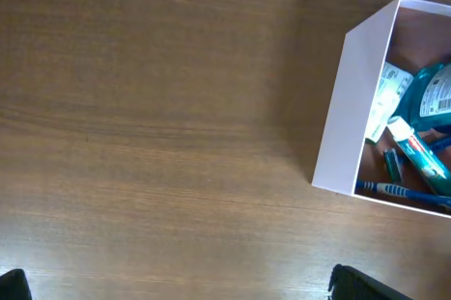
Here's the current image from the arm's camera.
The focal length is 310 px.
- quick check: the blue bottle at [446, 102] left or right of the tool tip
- Right.
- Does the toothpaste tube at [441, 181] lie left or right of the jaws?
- Right.
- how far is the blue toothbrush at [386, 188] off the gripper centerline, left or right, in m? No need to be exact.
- 0.25 meters to the right.
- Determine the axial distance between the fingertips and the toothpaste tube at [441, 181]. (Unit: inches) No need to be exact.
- Roughly 10 inches.
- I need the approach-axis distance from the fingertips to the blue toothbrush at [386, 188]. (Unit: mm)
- Roughly 263 millimeters.
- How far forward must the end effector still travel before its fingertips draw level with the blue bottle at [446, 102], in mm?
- Roughly 240 millimeters.
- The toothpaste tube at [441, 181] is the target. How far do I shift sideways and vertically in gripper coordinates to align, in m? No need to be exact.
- 0.30 meters to the right / 0.09 meters down.
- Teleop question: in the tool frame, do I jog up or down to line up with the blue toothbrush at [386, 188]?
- Down.
